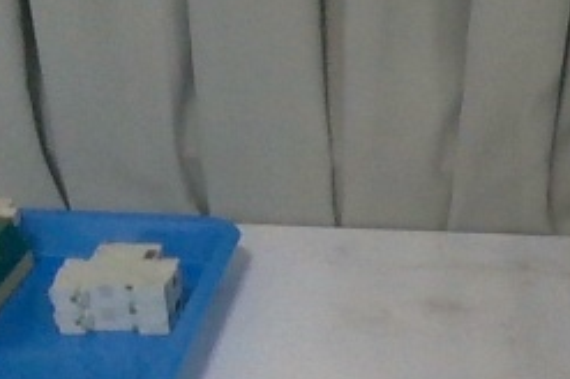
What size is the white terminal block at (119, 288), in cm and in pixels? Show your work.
Physical size: about 8.2 cm
Edges: (51, 288), (178, 288)
Size in the image = 178 - 51 = 127 px
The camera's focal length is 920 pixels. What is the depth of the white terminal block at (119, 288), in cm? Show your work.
Distance = focal length * physical size / size in the image = 920 * 8.2 / 127 = 59.4 cm
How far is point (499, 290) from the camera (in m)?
0.68
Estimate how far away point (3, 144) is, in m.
0.72
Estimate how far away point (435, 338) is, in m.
0.62
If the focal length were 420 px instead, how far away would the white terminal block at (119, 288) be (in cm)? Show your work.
Distance = focal length * physical size / size in the image = 420 * 8.2 / 127 = 27.1 cm
